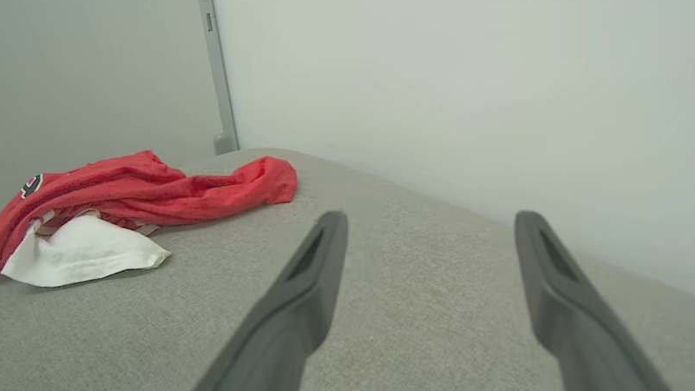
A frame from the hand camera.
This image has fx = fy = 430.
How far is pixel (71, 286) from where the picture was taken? I'd estimate 403 mm.
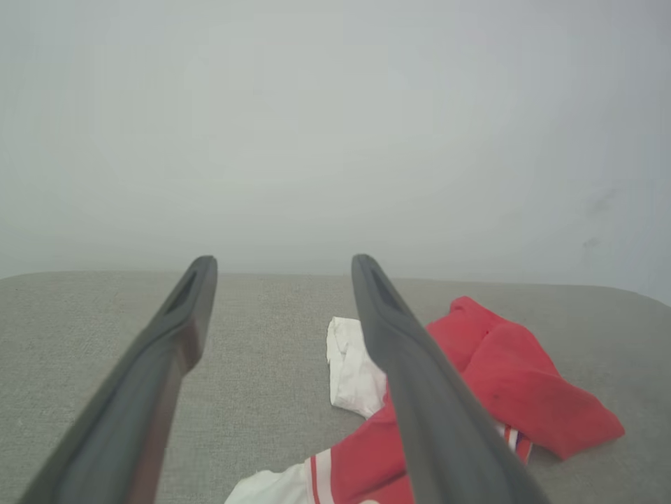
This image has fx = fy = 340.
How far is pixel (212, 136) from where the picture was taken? I'd estimate 551 mm.
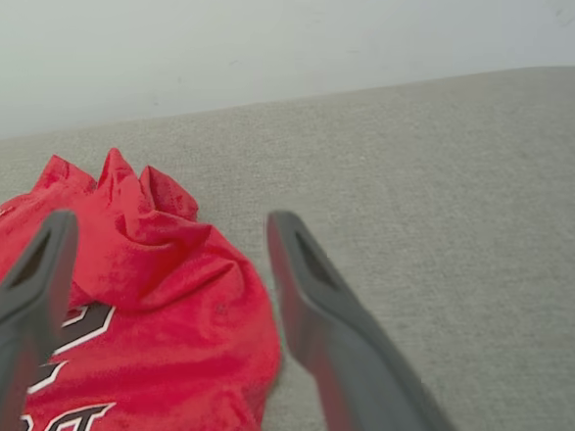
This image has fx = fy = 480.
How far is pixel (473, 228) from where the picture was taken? I'd estimate 299 mm.
